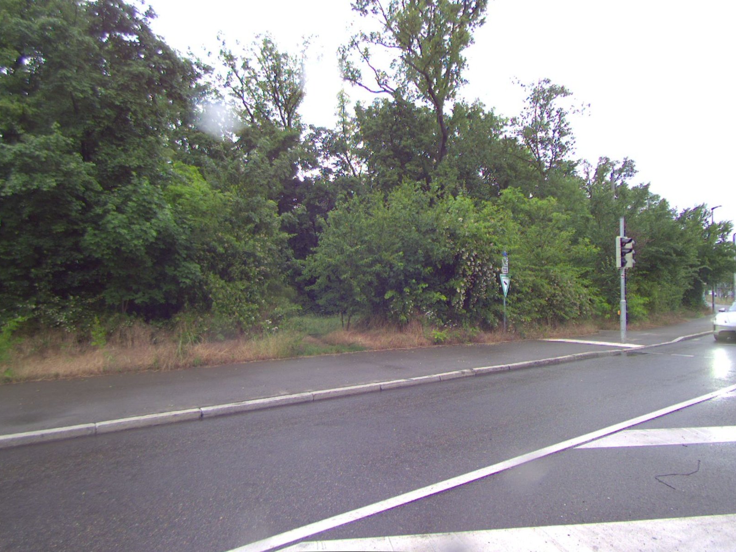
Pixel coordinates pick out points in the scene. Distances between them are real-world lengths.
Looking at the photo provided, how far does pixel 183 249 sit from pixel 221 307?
5.57 ft

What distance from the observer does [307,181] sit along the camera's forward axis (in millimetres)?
26785

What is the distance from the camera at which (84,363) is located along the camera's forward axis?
28.5ft

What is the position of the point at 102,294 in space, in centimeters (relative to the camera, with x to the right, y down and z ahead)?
(-621, 42, 1040)

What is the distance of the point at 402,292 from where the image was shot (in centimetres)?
1385

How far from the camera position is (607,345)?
40.5ft

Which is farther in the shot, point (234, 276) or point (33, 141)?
point (234, 276)

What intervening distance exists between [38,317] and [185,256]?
3.39 meters

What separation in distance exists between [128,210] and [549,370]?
9370 mm

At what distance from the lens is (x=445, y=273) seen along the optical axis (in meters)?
14.6

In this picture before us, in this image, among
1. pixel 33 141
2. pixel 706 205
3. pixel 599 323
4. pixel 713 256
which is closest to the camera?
pixel 33 141

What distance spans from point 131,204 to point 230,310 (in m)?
3.48

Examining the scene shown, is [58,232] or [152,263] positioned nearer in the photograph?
[58,232]

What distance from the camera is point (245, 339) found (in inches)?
435

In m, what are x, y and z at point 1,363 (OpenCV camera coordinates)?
(-6.64, 1.53, 8.00)

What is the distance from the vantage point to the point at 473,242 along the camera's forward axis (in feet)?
43.3

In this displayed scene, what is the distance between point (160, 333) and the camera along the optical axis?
10934 millimetres

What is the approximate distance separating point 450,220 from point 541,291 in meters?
5.07

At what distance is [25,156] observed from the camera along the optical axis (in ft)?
27.7

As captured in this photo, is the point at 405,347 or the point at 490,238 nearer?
the point at 405,347

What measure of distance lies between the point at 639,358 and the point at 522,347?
249 cm

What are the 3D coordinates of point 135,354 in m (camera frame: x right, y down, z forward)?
(-4.97, 1.62, 9.53)

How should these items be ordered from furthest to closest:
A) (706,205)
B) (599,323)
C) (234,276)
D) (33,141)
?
(706,205) → (599,323) → (234,276) → (33,141)
